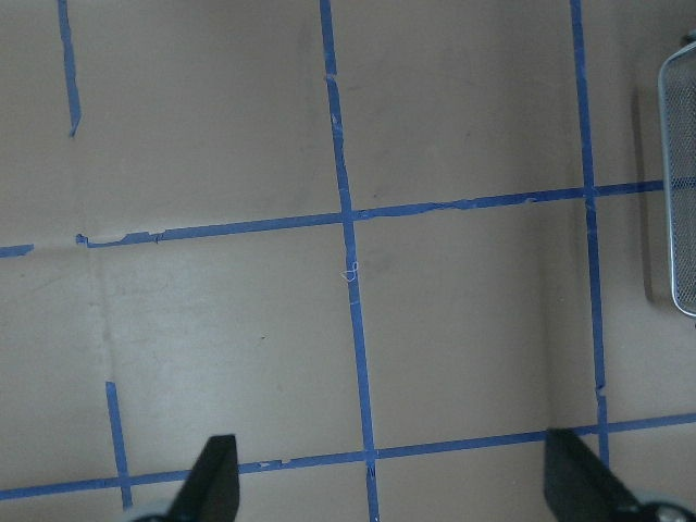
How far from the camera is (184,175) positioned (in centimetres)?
47.8

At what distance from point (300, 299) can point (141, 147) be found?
0.207 meters

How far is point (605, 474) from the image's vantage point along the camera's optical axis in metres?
0.118

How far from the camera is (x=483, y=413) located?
505 millimetres

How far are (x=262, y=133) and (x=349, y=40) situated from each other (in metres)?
0.118

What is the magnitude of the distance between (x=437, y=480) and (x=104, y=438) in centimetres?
33.2

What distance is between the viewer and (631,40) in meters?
0.480

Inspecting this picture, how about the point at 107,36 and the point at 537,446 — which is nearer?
the point at 107,36

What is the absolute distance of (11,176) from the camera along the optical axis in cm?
47.3

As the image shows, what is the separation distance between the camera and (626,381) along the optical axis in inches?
19.94

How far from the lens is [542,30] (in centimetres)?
47.7

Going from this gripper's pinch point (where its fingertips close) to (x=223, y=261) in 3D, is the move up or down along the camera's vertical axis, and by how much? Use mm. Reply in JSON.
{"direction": "up", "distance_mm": 57}

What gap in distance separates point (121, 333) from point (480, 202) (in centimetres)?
36.8

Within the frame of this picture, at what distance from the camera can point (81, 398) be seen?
0.492 metres

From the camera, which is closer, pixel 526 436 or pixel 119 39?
pixel 119 39

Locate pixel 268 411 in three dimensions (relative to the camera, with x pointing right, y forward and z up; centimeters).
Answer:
(-8.1, 49.8, -14.8)

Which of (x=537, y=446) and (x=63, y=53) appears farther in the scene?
(x=537, y=446)

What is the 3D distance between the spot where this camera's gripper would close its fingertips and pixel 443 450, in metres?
0.380

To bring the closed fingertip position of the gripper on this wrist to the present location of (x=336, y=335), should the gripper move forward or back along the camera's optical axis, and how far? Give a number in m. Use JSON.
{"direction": "forward", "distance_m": 0.334}

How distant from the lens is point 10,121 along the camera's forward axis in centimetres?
46.9

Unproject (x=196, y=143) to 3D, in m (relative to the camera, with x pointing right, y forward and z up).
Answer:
(-0.145, 0.476, 0.111)

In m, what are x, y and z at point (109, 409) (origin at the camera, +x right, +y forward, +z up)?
(-0.235, 0.493, -0.145)

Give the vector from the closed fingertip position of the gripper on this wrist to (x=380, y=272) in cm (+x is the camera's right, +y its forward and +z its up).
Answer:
(1.7, 33.1, 4.7)

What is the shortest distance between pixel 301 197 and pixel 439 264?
14.8 centimetres
